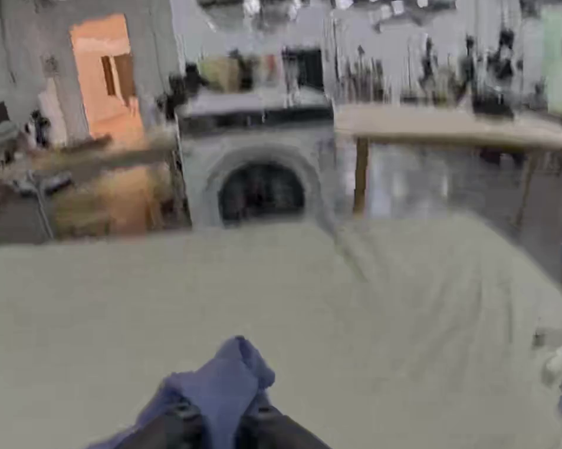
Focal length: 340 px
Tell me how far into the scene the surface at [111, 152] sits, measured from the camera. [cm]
123.0 centimetres
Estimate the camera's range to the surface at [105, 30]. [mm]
4839 millimetres
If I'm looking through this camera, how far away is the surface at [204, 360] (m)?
0.481 metres
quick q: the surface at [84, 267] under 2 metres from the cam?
yes
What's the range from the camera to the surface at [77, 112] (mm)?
5343 millimetres
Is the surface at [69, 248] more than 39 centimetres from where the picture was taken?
yes
